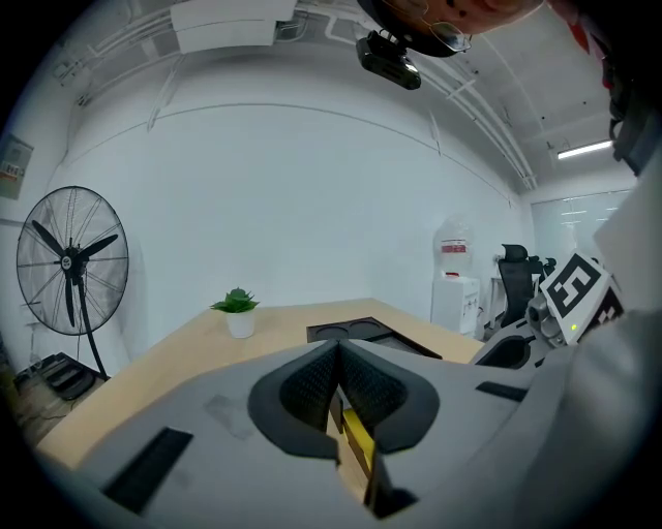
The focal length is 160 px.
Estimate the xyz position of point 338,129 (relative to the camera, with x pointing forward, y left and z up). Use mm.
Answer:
(910, -41, 955)

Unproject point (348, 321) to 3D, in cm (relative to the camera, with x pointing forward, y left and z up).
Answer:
(41.3, -4.1, -16.1)

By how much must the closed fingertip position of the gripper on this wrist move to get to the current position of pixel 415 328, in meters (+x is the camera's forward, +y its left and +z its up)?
(0.389, -0.287, -0.178)

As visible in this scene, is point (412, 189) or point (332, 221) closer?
point (332, 221)

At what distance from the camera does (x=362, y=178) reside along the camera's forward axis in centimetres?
96.3

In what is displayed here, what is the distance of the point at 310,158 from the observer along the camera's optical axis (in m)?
0.857

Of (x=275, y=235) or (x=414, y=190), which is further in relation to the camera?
(x=414, y=190)

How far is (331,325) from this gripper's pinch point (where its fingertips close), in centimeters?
30.0

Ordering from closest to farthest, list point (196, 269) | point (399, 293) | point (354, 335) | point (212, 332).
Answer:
point (354, 335) < point (212, 332) < point (196, 269) < point (399, 293)

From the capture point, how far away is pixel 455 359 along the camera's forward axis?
0.957 ft

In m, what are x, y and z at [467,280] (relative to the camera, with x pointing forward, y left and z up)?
(0.929, -0.973, -0.124)

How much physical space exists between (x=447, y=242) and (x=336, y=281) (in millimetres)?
922

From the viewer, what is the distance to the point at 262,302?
78.9 cm

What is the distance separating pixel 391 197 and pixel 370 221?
26.9 cm

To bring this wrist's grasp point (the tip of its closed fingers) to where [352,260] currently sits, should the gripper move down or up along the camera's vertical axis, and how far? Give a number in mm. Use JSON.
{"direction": "up", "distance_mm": 70}

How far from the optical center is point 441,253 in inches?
43.97

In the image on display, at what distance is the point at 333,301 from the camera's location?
2.985 ft

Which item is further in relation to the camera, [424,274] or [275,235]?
[424,274]

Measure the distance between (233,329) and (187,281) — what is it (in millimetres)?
533

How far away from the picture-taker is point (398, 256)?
3.450 ft

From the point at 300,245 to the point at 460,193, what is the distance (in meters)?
1.764

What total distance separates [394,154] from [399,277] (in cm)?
97.2

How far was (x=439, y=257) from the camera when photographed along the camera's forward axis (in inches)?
44.65

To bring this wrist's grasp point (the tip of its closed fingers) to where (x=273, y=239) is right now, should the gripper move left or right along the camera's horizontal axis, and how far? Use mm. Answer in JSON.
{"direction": "left", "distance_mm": 327}

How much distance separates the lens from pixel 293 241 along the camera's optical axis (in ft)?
2.745

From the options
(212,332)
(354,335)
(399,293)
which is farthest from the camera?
(399,293)

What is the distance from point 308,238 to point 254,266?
330 mm
